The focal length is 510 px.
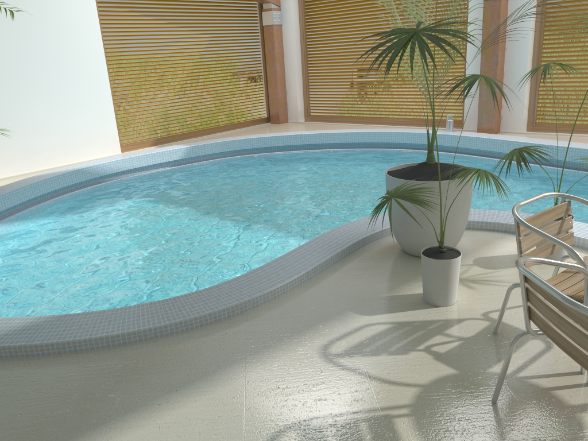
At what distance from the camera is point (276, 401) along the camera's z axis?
2429mm

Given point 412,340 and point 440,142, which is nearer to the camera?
point 412,340

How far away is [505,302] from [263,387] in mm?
1372

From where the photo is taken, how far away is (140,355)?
9.46 ft

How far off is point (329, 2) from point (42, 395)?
1038 cm

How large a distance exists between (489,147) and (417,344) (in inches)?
246

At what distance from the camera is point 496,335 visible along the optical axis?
2853mm

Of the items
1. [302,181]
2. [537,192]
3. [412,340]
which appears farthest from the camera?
[302,181]

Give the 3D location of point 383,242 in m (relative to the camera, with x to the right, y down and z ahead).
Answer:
(0.76, 0.18, 4.33)

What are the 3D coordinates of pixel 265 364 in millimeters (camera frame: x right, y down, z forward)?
(-152, 770, 2727)

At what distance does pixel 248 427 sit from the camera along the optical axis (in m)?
2.27

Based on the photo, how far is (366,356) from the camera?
2.74 meters

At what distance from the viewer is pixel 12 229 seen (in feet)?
20.4

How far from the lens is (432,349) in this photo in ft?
9.05

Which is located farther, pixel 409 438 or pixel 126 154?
pixel 126 154

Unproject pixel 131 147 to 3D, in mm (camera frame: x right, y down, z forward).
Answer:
(-3069, -1374, 9633)

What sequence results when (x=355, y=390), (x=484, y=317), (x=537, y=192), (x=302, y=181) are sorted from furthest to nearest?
1. (x=302, y=181)
2. (x=537, y=192)
3. (x=484, y=317)
4. (x=355, y=390)

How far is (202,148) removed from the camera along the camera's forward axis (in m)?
9.43

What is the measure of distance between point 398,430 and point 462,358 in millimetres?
666

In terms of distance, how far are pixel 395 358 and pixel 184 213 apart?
426cm

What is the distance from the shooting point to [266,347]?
2.89 meters

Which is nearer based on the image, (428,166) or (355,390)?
(355,390)

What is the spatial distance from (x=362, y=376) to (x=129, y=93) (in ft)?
28.3
